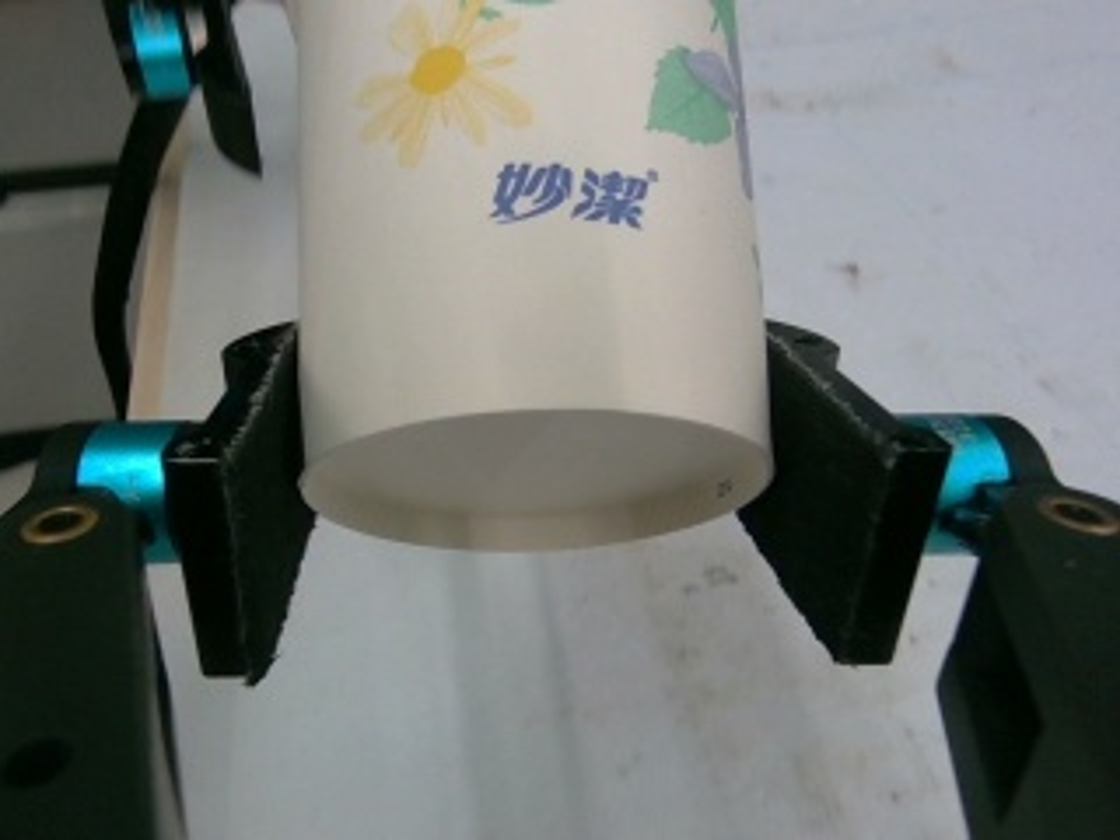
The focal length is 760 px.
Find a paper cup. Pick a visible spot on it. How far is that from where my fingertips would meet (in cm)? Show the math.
Where the fingertips would meet: pixel (520, 477), depth: about 11.2 cm
Paper cup: pixel (537, 327), depth: about 7.6 cm
Ahead = object depth - fingertip depth = 7.6 - 11.2 = -3.6 cm
Right of the fingertips: about -0.1 cm
Down from the fingertips: about -1.8 cm
Total distance = sqrt(ahead^2 + right^2 + down^2) = sqrt((-3.6)^2 + (-0.1)^2 + (-1.8)^2) = 4.0 cm
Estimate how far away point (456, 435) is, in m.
0.08
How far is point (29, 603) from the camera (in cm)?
6.2
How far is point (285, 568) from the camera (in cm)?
9.2
